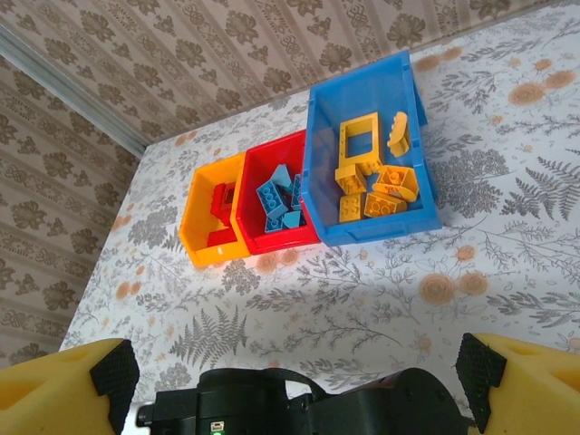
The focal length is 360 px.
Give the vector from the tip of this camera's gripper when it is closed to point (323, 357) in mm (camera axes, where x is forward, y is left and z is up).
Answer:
(355, -37, -143)

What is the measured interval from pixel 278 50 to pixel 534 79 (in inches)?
18.02

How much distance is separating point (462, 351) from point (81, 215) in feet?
3.23

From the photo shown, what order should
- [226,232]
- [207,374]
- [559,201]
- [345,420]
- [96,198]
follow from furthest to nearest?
[96,198] → [226,232] → [559,201] → [207,374] → [345,420]

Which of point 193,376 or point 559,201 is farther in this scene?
point 193,376

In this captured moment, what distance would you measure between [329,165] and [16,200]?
70.4cm

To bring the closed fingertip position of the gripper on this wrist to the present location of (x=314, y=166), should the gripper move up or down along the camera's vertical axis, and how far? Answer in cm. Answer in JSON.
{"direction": "up", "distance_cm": 10.5}

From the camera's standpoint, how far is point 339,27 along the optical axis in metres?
0.66

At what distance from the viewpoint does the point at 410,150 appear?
53.2cm

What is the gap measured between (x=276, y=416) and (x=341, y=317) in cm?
25.6

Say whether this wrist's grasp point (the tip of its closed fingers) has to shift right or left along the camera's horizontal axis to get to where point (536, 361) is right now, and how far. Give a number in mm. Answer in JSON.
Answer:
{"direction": "right", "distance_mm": 49}

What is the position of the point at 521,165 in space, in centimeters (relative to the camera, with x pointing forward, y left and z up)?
(44.1, -28.8, 6.5)

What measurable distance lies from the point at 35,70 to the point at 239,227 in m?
0.69

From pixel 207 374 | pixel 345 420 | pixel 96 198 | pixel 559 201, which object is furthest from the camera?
pixel 96 198

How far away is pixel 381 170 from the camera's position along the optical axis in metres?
0.49

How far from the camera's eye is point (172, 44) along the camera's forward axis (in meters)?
0.75

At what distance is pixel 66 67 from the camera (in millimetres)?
842

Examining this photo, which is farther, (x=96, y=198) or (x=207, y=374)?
(x=96, y=198)

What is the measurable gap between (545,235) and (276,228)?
355 millimetres

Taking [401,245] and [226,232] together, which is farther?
[226,232]

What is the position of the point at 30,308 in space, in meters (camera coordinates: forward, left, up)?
(0.763, 0.573, -0.199)

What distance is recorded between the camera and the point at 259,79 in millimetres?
792

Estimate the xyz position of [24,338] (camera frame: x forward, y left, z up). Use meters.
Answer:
(0.746, 0.573, -0.259)

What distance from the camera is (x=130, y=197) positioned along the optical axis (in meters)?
0.91

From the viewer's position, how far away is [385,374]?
0.40 m

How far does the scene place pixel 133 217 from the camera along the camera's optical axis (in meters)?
0.85

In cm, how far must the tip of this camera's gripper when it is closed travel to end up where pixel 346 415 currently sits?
11.1
